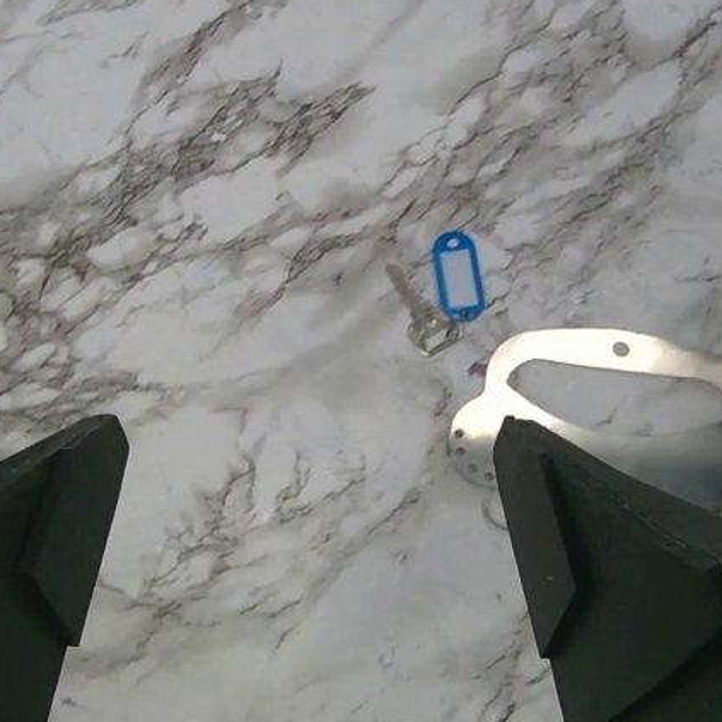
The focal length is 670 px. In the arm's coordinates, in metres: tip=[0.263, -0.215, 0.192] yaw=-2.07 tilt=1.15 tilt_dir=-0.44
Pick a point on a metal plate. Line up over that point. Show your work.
Metal plate: pixel (717, 466)
Spot straight below the gripper: (377, 491)
Error right in the image: about 0.157 m
Error up in the image: about 0.009 m
Image right, in the arm's axes = (cos(yaw), sin(yaw)) = (cos(-2.07), sin(-2.07)) = (-0.479, -0.878)
Image up, in the arm's axes = (-sin(yaw), cos(yaw)) = (0.878, -0.479)
Move = error right * image right + error up * image up = 0.157 * (-0.479, -0.878) + 0.009 * (0.878, -0.479) = (-0.067, -0.142) m
Goal = tip + move = (0.263, -0.215) + (-0.067, -0.142) = (0.196, -0.357) m
Length of the move = sqrt((-0.067)^2 + (-0.142)^2) = 0.157 m
Lined up before the move (within 0.02 m)? 0.157 >= 0.02, so no
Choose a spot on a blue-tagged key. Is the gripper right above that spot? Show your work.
Blue-tagged key: pixel (456, 262)
Spot straight below the gripper: (377, 491)
Error right in the image: about 0.042 m
Error up in the image: about 0.114 m
Image right, in the arm's axes = (cos(yaw), sin(yaw)) = (cos(-2.07), sin(-2.07)) = (-0.479, -0.878)
Image up, in the arm's axes = (-sin(yaw), cos(yaw)) = (0.878, -0.479)
Move = error right * image right + error up * image up = 0.042 * (-0.479, -0.878) + 0.114 * (0.878, -0.479) = (0.080, -0.091) m
Goal = tip + move = (0.263, -0.215) + (0.080, -0.091) = (0.343, -0.306) m
Length of the move = sqrt(0.080^2 + (-0.091)^2) = 0.121 m
Lined up (within 0.02 m)? 0.121 >= 0.02, so no
